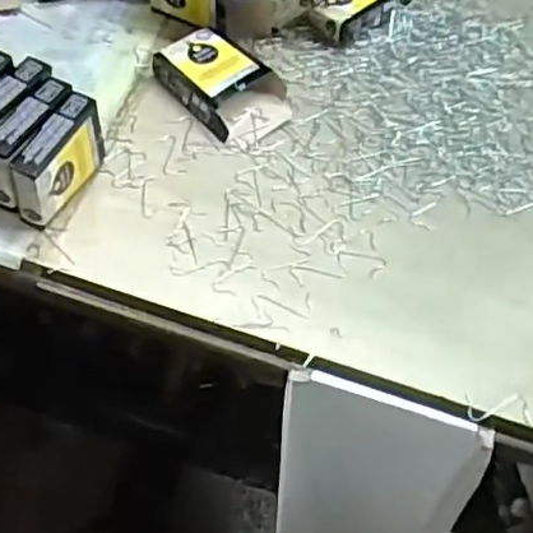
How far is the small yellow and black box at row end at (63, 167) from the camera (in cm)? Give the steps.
Opposite edges: (98, 113), (16, 204)
Physical span ≈ 7.8 cm
Apparent span = sqrt((98 - 16)^2 + (204 - 113)^2) = 122 px
Focal length ≈ 720 px
Depth = focal length * physical span / apparent span = 720 * 7.8 / 122 = 46.0 cm
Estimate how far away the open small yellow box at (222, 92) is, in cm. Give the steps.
Opposite edges: (178, 39), (272, 131)
Physical span ≈ 9.6 cm
Apparent span = sqrt((272 - 178)^2 + (131 - 39)^2) = 132 px
Depth = focal length * physical span / apparent span = 720 * 9.6 / 132 = 52.4 cm
